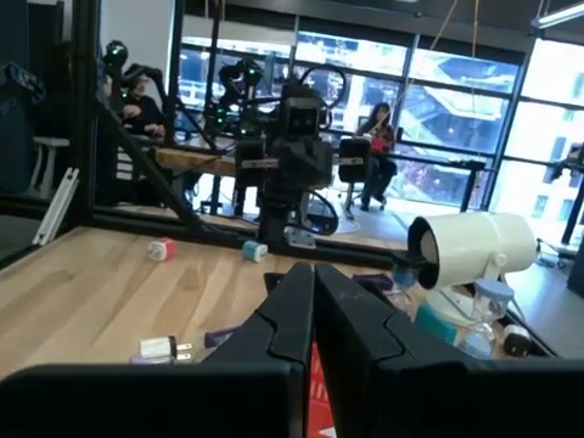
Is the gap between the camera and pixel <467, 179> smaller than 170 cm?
No.
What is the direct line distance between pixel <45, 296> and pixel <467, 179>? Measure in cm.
About 426.1 cm.
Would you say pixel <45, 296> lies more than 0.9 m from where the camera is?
No.
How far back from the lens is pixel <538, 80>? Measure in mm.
About 3887 mm.
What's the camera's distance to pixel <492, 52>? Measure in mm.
About 3884 mm.
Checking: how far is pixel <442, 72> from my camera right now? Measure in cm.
About 395.4 cm.
